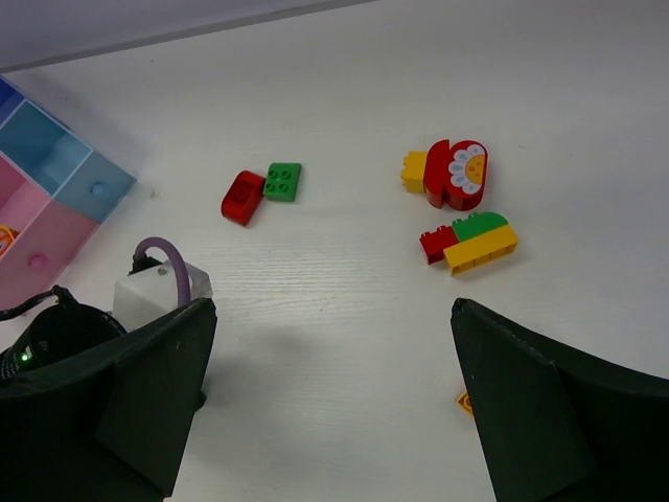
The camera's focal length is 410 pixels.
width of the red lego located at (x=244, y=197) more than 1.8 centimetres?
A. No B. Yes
B
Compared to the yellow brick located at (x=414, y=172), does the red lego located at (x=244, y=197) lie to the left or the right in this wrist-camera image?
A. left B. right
A
